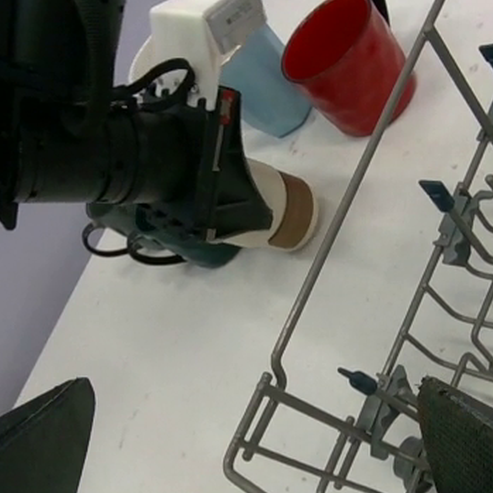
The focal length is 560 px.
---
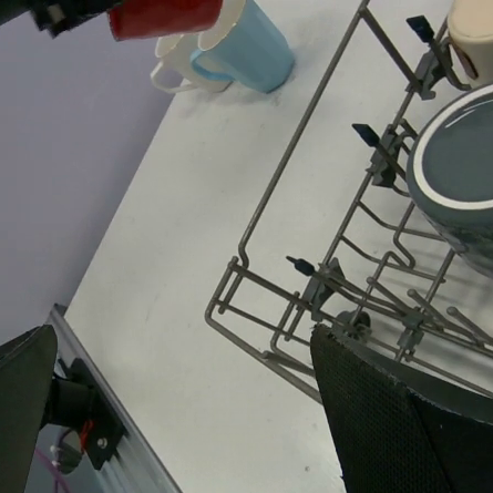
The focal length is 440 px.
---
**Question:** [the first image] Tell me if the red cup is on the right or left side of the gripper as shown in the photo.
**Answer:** Right

